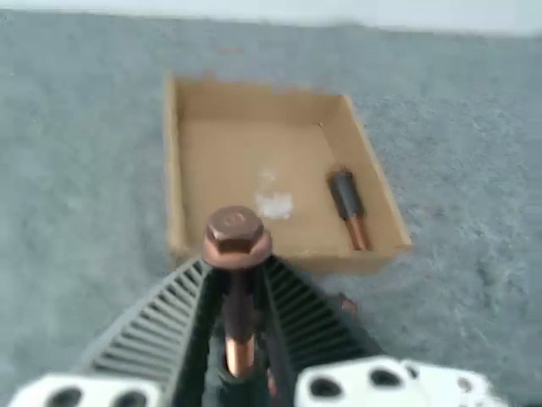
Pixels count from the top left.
Prompt: Which is the more faraway one, the spot at (x=301, y=287) or the spot at (x=538, y=177)?
Response: spot at (x=538, y=177)

Prompt: i need the depth for the spot at (x=20, y=37)
Give it in cm.
Response: 34.0

Prompt: How far back from the lens is the spot at (x=390, y=112)? Give it in cm.
Response: 40.4

Prompt: What's the as-the-crow-flies distance from the spot at (x=72, y=353) to the spot at (x=301, y=287)? Give it in cm.
Response: 15.7

Prompt: The spot at (x=46, y=91) vs the spot at (x=72, y=353): is the first one nearer the camera? Write 1 for yes and 0 for no.
Response: 0

Prompt: I want to know how far the spot at (x=46, y=91) is from the spot at (x=20, y=37). Give it in cm.
Response: 7.9

Prompt: What's the depth to the spot at (x=439, y=248)? Give it in cm.
Response: 30.0

